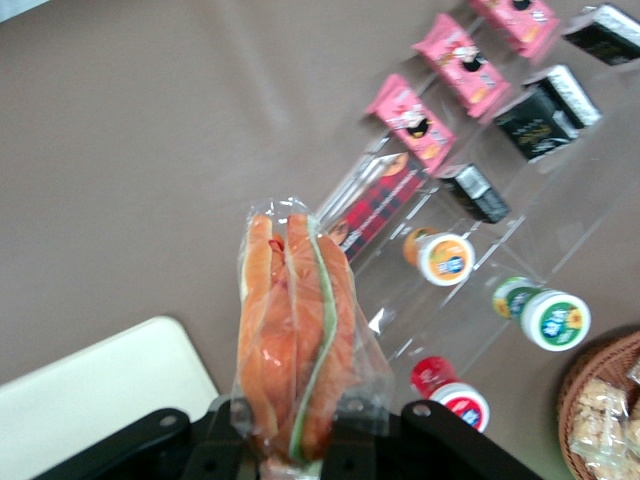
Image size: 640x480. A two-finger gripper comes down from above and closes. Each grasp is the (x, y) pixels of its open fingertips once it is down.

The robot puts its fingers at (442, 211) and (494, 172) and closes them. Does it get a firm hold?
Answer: Yes

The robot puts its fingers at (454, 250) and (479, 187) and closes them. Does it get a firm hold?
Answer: No

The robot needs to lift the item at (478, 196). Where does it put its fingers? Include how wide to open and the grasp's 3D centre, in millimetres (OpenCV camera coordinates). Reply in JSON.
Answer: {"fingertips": [[459, 224], [480, 159]], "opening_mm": 78, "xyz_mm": [170, -56, 449]}

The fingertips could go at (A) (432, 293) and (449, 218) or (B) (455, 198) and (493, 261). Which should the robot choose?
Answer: A

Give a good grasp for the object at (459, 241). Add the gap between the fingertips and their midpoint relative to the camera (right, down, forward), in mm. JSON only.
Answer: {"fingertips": [[421, 285], [455, 225]], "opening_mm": 76, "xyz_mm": [128, 17, 431]}

